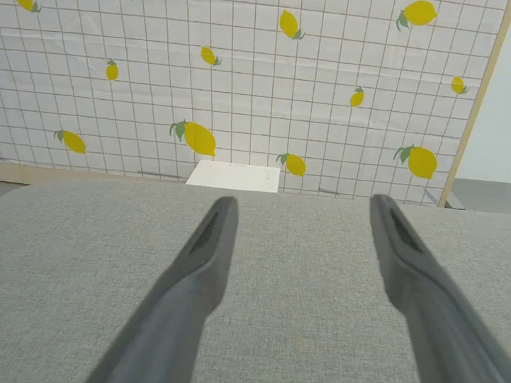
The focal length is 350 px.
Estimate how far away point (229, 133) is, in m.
0.900
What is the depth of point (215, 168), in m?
0.915
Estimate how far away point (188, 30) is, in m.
0.777
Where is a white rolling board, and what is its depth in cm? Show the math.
Pixel: (249, 178)
Endpoints: (192, 172), (278, 180)
Size in pixels = √((278 − 192)² + (180 − 172)²) = 86 px
True size ≈ 22.4 cm
Depth = focal length × true size / size in pixels = 350 × 22.4 / 86 = 91.2 cm
